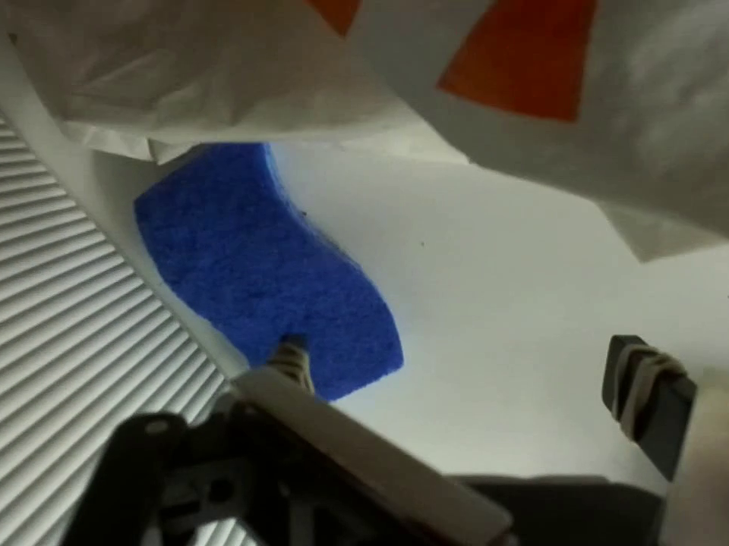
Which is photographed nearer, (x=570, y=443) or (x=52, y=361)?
(x=52, y=361)

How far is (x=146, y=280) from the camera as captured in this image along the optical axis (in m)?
0.25

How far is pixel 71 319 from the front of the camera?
0.678 feet

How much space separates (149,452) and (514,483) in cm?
6.2

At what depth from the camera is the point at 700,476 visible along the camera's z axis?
0.09 m

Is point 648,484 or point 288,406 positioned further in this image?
point 648,484

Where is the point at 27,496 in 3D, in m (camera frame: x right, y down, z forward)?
(-0.102, 0.067, 0.166)

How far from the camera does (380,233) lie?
0.738 feet

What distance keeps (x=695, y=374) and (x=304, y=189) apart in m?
0.17

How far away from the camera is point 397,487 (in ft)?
0.27

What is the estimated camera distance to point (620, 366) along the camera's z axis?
0.15 metres

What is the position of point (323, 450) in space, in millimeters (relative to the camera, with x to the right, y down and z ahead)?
(-7, 28, 89)

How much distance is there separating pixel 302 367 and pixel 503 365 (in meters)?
0.12

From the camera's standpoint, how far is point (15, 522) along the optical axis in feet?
0.52

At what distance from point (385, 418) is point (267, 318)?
73mm

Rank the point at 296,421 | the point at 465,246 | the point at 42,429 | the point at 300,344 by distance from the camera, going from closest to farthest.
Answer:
1. the point at 296,421
2. the point at 300,344
3. the point at 42,429
4. the point at 465,246

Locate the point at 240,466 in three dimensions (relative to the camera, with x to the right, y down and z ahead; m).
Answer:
(-0.024, 0.038, 0.108)

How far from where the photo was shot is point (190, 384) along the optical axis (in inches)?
9.43

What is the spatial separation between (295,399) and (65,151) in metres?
0.18

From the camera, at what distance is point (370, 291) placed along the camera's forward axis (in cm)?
23.0

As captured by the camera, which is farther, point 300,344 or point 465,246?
point 465,246

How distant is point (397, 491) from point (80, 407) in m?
0.15

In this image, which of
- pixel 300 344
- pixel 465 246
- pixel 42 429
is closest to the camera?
pixel 300 344
